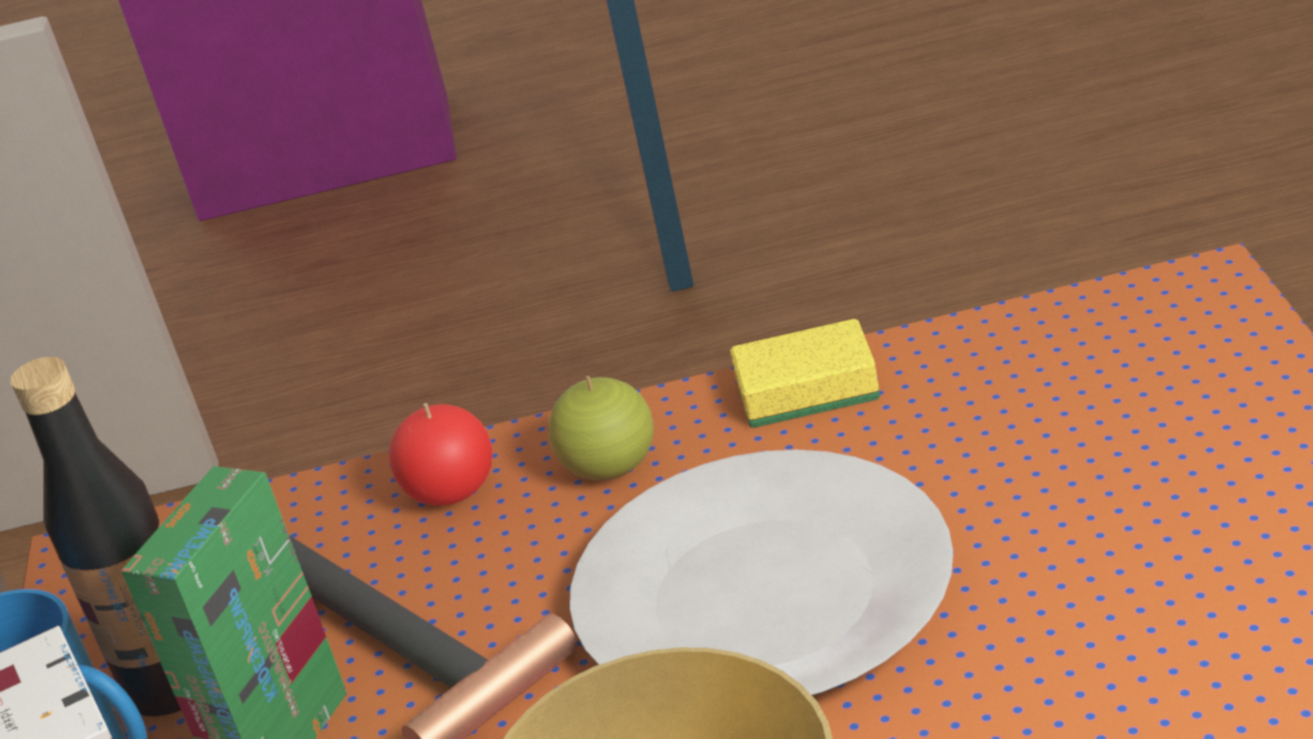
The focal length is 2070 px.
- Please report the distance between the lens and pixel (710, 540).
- about 1.26 m
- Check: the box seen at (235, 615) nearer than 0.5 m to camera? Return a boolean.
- false
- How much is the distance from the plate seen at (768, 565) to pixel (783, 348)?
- about 0.19 m
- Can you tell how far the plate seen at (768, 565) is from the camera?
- about 1.23 m
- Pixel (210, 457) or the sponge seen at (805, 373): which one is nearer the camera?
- the sponge seen at (805, 373)
